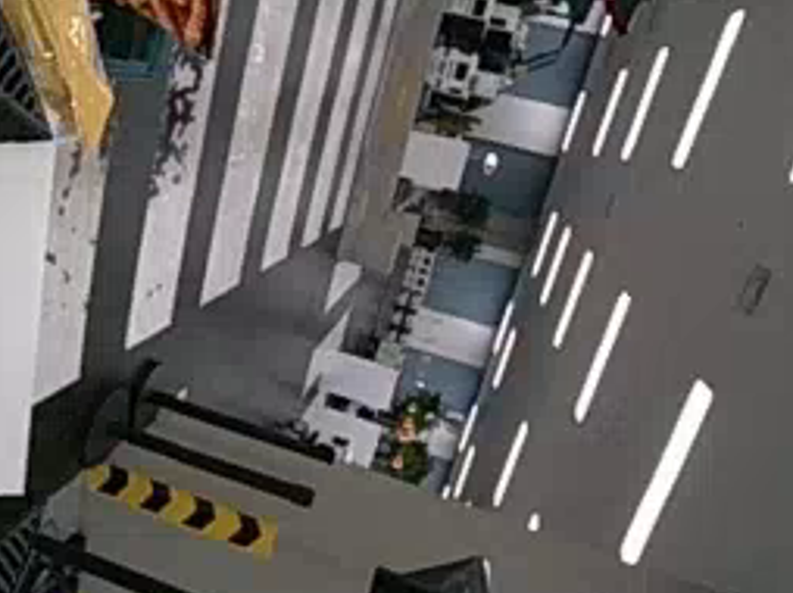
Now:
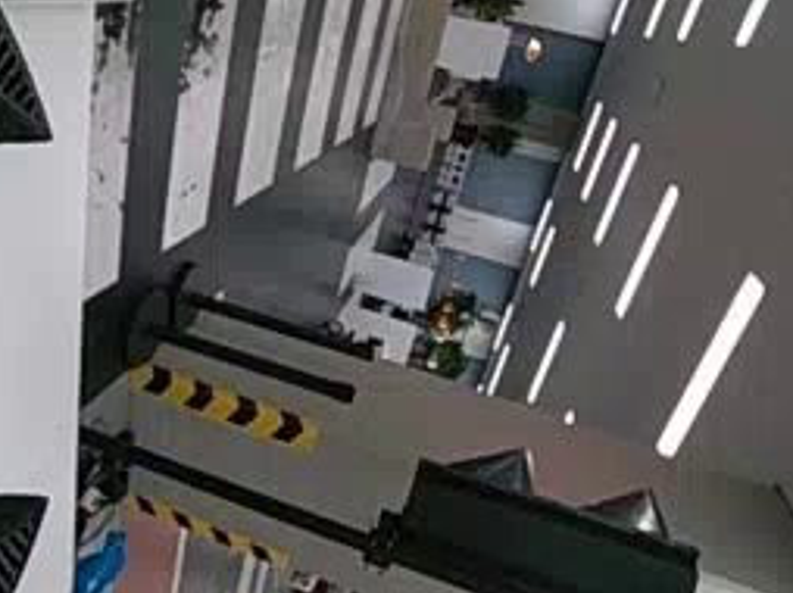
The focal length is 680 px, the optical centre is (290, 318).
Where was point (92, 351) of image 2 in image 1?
[44, 451]
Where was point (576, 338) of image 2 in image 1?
[538, 441]
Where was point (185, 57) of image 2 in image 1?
[156, 165]
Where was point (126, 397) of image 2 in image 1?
[80, 500]
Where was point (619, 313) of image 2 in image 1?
[579, 416]
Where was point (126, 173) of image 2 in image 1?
[92, 273]
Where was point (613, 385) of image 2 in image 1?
[576, 488]
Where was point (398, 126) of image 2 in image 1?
[363, 230]
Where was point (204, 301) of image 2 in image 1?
[166, 399]
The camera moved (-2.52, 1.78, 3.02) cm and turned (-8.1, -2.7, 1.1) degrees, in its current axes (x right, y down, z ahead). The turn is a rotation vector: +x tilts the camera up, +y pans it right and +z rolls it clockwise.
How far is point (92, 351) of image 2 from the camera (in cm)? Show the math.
Same point in image 1: (44, 451)
Lens distortion: small
Corrected for the turn = (44, 451) rotated by (8.1, 2.7, -1.1) degrees = (85, 356)
Shift in x = 85 - 92 = -7 px, too small to triangulate
Depth by eye: about 238.4 cm
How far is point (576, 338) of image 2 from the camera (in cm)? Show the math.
Same point in image 1: (538, 441)
Lens distortion: small
Corrected for the turn = (538, 441) rotated by (8.1, 2.7, -1.1) degrees = (572, 340)
Shift in x = 572 - 576 = -4 px, too small to triangulate
Depth by eye: about 767.1 cm
